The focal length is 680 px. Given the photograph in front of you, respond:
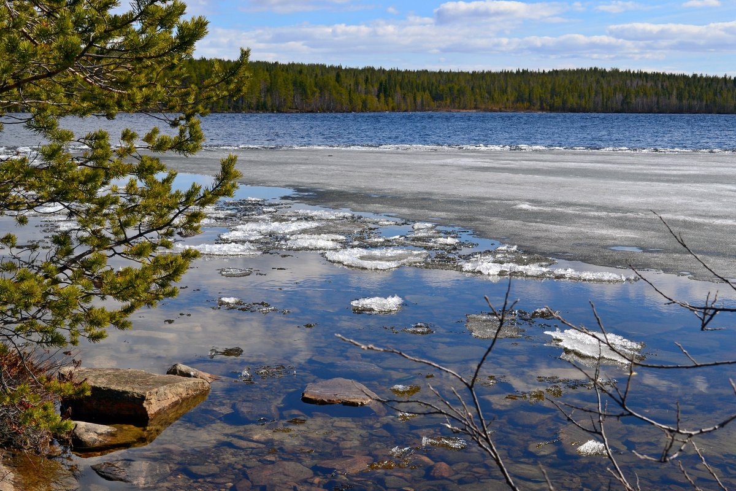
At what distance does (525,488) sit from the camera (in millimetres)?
4461

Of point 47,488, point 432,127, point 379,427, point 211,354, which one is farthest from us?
point 432,127

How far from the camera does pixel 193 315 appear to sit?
26.0 ft

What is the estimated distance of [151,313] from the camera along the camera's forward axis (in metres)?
8.14

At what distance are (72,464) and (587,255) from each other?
8.40 m

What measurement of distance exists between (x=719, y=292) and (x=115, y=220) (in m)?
7.35

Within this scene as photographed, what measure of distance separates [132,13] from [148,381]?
2912 mm

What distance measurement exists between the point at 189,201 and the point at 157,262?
573 millimetres

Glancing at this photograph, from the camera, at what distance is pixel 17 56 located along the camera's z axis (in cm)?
385

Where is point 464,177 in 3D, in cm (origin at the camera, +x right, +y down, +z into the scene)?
(316, -222, 2238)

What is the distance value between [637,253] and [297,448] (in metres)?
7.83

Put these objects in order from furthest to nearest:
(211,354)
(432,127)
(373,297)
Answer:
1. (432,127)
2. (373,297)
3. (211,354)

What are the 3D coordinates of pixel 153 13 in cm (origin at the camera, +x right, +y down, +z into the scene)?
(-140, -151, 446)

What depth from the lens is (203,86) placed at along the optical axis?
6.07 m

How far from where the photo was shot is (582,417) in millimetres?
5461

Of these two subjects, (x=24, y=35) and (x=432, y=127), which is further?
(x=432, y=127)

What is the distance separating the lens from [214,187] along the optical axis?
553cm

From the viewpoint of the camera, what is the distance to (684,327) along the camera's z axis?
7.60 m

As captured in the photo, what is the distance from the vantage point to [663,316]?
7.95 metres

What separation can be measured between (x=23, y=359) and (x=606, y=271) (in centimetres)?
781

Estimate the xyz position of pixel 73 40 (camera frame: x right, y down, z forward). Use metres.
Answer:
(-1.64, -1.14, 3.81)

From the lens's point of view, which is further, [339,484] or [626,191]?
[626,191]
